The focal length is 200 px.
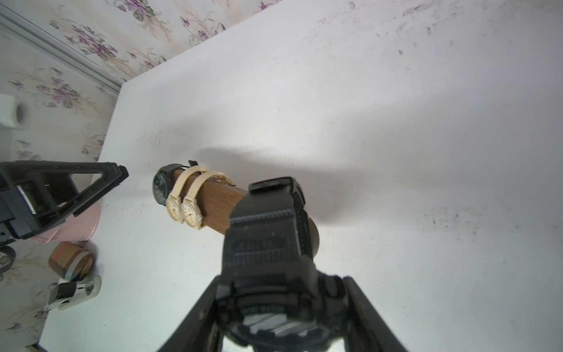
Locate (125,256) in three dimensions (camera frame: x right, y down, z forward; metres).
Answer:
(-0.334, 0.160, 0.415)

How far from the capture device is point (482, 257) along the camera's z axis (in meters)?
0.181

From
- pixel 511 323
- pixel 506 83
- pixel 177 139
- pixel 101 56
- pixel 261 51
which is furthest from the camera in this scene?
pixel 101 56

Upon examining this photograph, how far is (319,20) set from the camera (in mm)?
353

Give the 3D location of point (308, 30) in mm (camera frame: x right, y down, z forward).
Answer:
(45, -245, 358)

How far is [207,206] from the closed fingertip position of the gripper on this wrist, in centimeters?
16.8

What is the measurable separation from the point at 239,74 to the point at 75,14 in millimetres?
483

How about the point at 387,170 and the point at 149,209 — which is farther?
the point at 149,209

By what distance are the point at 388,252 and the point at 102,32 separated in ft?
2.693

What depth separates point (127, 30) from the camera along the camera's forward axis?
532 mm

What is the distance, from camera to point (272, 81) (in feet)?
1.188

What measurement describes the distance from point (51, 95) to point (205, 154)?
0.574 m

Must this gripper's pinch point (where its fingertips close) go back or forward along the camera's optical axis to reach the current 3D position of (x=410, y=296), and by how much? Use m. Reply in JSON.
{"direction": "forward", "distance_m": 0.101}

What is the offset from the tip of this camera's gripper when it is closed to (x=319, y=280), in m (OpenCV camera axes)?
(0.013, -0.012, -0.018)

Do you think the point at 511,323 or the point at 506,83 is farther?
the point at 506,83

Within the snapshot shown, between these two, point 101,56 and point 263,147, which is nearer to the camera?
point 263,147

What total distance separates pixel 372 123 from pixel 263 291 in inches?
9.79

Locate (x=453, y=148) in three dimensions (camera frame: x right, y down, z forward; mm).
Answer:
(184, -26, 213)

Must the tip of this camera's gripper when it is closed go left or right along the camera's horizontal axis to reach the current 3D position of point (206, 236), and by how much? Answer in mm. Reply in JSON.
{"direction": "left", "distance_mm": 130}

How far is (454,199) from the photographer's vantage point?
20.1 cm

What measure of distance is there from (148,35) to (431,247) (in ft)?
2.475

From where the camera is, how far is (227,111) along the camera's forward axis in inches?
15.53

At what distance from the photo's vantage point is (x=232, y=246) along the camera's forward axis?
0.081 metres

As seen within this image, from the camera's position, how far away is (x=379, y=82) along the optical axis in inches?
10.66

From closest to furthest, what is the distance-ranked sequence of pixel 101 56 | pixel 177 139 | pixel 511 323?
pixel 511 323 < pixel 177 139 < pixel 101 56

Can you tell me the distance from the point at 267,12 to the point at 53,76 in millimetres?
654

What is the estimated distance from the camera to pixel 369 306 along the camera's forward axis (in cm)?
6.8
